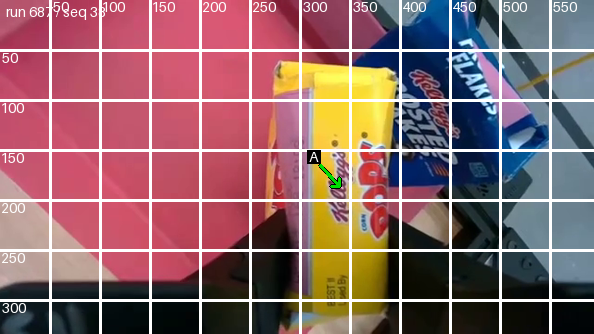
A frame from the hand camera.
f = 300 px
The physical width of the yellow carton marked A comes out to 2.8 centimetres.
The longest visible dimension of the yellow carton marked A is 6.5 centimetres.
